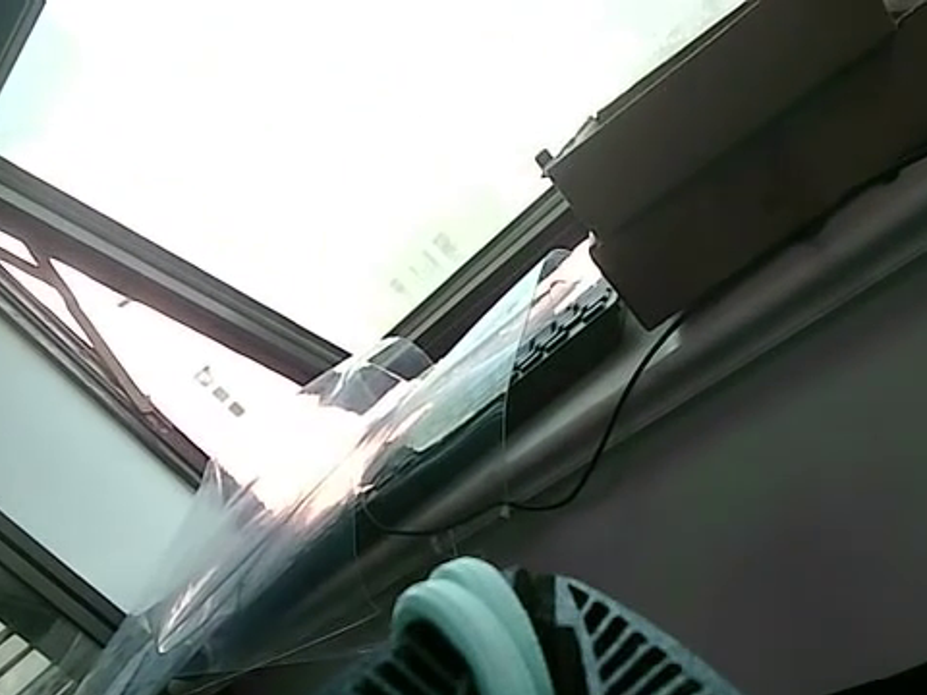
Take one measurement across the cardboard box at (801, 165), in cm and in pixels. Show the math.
True span: about 4.4 cm
Opposite edges: (771, 126), (833, 207)
Span in the image = sqrt((833 - 771)^2 + (207 - 126)^2) = 102 px
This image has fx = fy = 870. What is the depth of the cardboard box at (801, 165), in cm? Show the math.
Distance from the camera = focal length * true span / span in the image = 870 * 4.4 / 102 = 37.5 cm
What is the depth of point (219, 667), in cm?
57.8
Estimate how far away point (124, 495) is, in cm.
76.2
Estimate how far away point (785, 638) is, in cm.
53.1
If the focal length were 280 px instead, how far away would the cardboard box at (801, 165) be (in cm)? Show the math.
Distance from the camera = focal length * true span / span in the image = 280 * 4.4 / 102 = 12.1 cm
